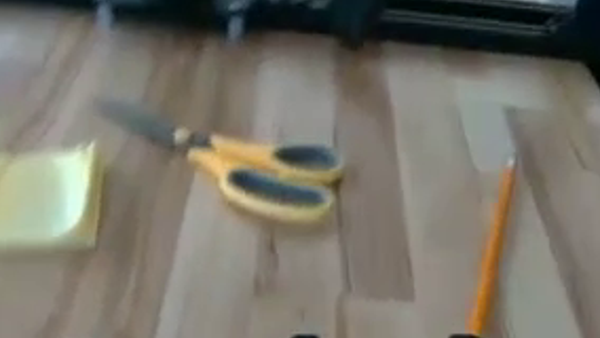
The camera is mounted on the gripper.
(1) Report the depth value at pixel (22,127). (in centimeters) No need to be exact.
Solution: Pixel (22,127) has a depth from the camera of 48 centimeters.
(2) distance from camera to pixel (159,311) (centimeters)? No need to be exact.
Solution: From where the picture was taken, pixel (159,311) is about 35 centimeters away.
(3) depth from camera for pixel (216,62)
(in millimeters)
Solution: From the viewpoint of this photo, pixel (216,62) is 570 millimeters away.
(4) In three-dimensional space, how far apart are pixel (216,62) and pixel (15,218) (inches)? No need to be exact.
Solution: The Euclidean distance from pixel (216,62) to pixel (15,218) measures 9 inches.
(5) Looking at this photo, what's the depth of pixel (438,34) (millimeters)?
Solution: In this image, the depth of pixel (438,34) is roughly 623 millimeters.
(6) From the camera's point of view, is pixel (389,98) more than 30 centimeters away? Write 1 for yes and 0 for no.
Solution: 1
